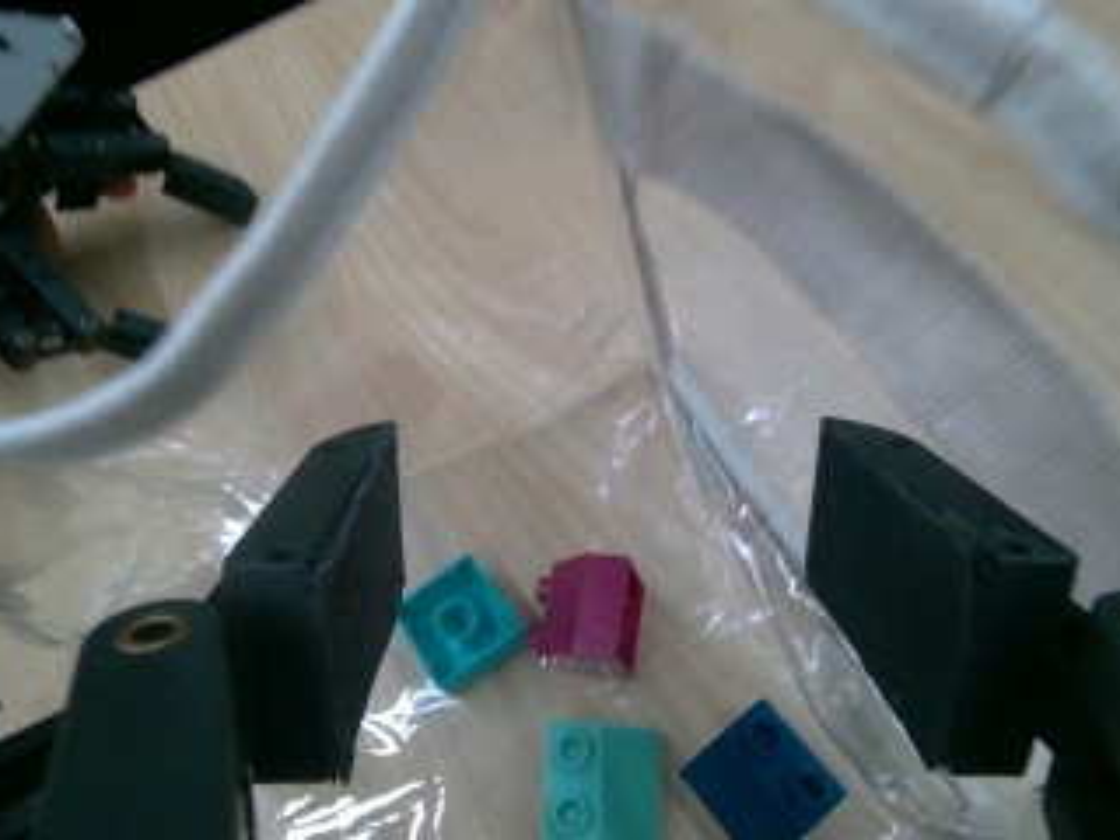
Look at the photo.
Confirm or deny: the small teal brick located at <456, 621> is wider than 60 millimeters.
No
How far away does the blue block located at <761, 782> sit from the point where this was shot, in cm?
20.2 centimeters
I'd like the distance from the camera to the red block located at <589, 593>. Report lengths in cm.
23.0 centimeters
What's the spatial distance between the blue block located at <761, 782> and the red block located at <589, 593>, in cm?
6.9 centimeters
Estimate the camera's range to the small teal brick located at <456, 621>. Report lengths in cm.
24.5 centimeters
